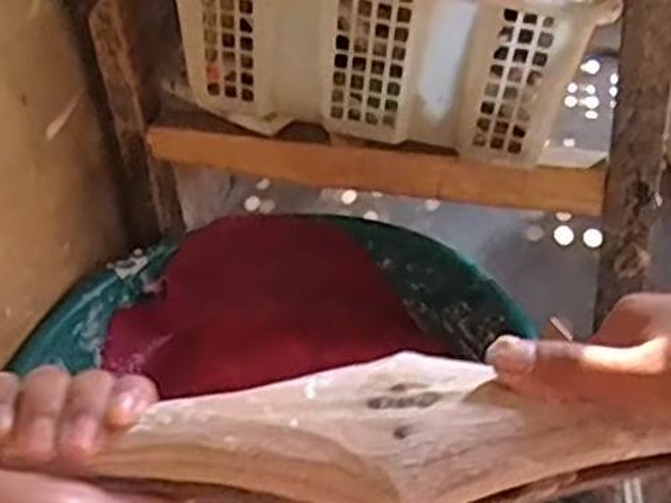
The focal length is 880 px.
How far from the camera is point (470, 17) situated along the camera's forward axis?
666 millimetres

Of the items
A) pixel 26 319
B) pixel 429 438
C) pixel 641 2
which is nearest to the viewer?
pixel 429 438

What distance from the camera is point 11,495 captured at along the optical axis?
31.6 cm

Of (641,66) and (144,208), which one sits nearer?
(641,66)

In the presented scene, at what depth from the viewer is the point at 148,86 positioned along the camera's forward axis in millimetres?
865

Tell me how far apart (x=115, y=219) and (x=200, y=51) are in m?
0.230

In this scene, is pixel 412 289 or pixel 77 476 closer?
pixel 77 476

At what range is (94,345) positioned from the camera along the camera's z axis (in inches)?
32.60

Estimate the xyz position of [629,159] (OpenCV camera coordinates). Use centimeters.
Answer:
(24.8, -7.8, 73.8)

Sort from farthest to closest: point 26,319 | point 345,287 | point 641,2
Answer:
point 345,287
point 26,319
point 641,2

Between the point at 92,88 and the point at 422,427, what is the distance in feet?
2.113

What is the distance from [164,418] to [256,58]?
1.523 ft

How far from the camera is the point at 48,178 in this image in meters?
0.799

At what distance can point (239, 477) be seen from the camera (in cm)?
32.5

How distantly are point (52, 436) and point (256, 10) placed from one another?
460 mm

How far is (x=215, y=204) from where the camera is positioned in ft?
3.935

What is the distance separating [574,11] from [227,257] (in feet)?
1.347

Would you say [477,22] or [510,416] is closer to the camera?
[510,416]

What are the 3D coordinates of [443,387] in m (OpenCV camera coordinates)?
(0.041, 0.051, 0.333)

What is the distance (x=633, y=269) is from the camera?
78.7cm

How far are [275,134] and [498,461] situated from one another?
0.532 metres

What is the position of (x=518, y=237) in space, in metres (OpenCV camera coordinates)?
(0.235, -0.018, 1.125)

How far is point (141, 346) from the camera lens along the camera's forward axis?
87.3 centimetres
